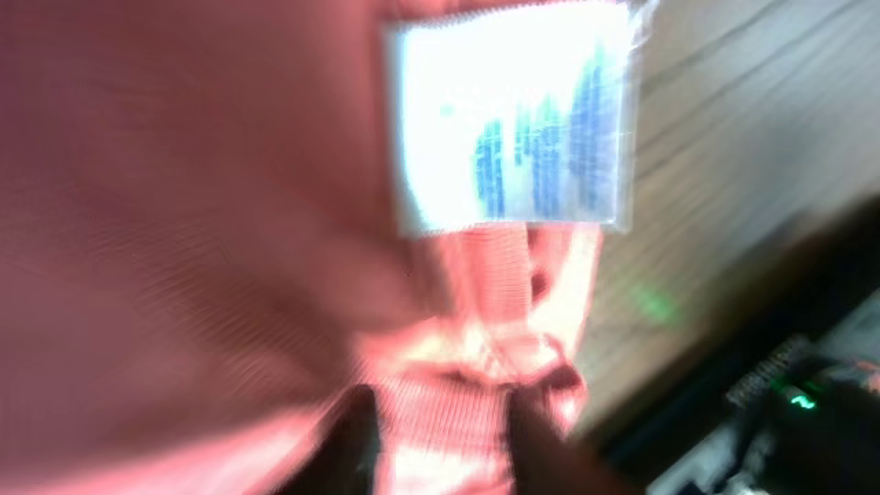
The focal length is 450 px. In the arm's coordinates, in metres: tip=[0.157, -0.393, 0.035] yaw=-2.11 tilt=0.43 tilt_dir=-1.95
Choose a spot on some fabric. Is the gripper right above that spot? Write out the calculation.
Fabric: at (217, 290)
Where the gripper would land: (387, 324)
Offset right in the image: about -0.040 m
Offset up in the image: about 0.017 m
Image right, in the arm's axes = (cos(yaw), sin(yaw)) = (cos(-2.11), sin(-2.11)) = (-0.513, -0.858)
Image up, in the arm's axes = (-sin(yaw), cos(yaw)) = (0.858, -0.513)
Move = offset right * image right + offset up * image up = -0.040 * (-0.513, -0.858) + 0.017 * (0.858, -0.513) = (0.035, 0.026) m
New position = tip + move = (0.157, -0.393) + (0.035, 0.026) = (0.192, -0.367) m
Length of the move = sqrt(0.035^2 + 0.026^2) = 0.044 m
Lined up (within 0.02 m)? 0.044 >= 0.02, so no
